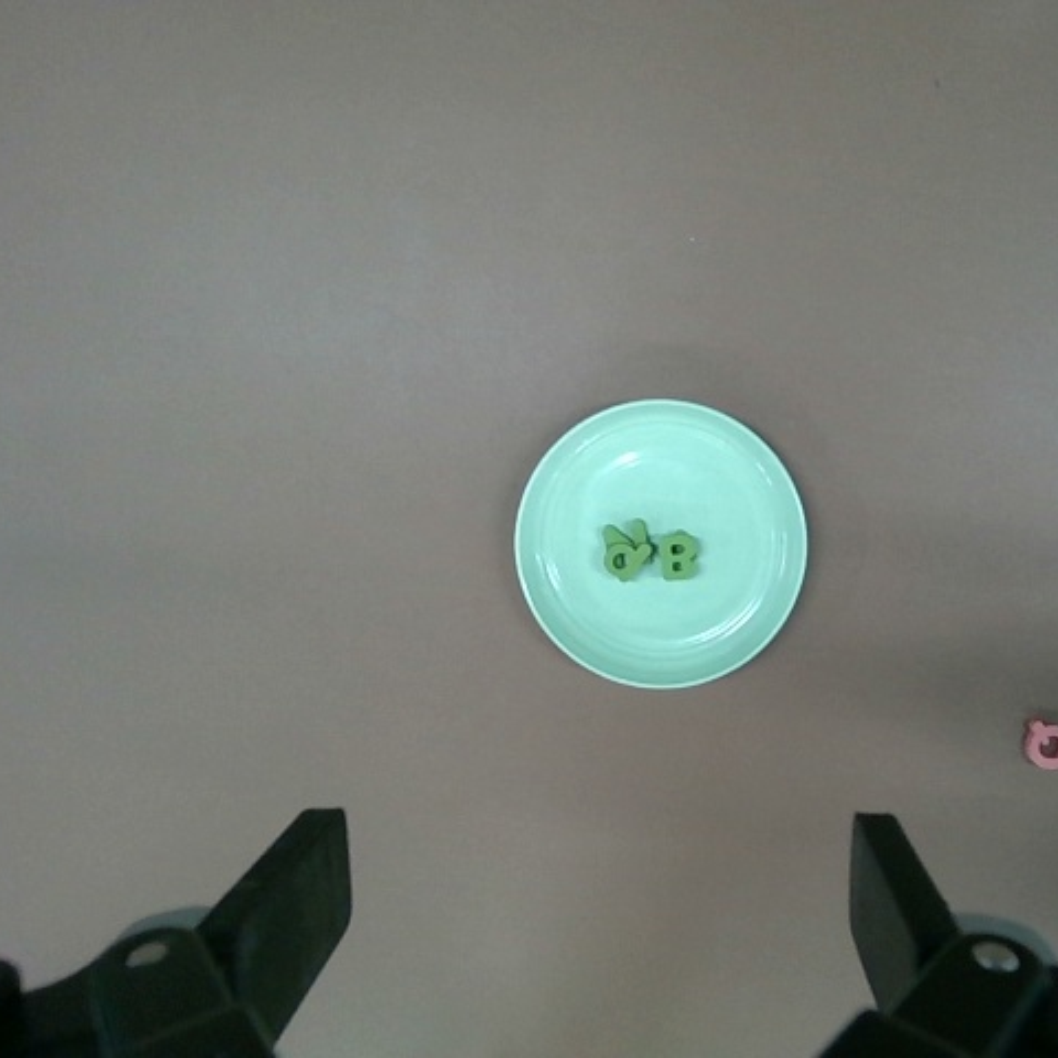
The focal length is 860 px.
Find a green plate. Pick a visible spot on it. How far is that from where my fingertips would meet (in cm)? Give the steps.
Where the fingertips would meet: at (599, 861), depth: about 16.4 cm
Green plate: at (673, 463), depth: about 59.8 cm
Ahead = object depth - fingertip depth = 59.8 - 16.4 = 43.4 cm
Right of the fingertips: about 2.5 cm
Down from the fingertips: about -11.4 cm
Straight-line distance = sqrt(ahead^2 + right^2 + down^2) = sqrt(43.4^2 + 2.5^2 + (-11.4)^2) = 44.9 cm
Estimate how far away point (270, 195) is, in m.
0.589
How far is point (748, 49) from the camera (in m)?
0.561
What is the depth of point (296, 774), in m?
0.649
